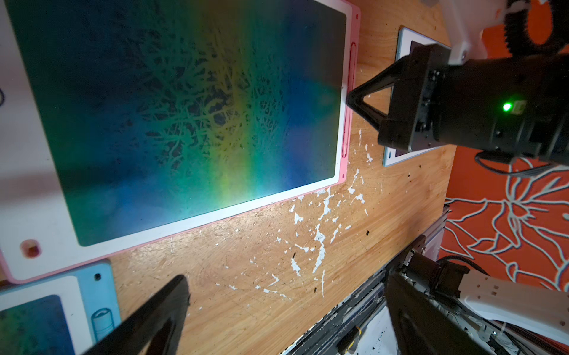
Find how much the tablet at (176, 115) is above or below the end effector axis, per the wrist camera. A rough figure will do. Up 6cm.
From the jaws, how far left or right is the tablet at (176, 115)? A rough figure will do. Left 8cm.
Robot, how far forward along the gripper's pointing direction is the tablet at (176, 115) from your fingertips? A rough figure will do. 8cm.
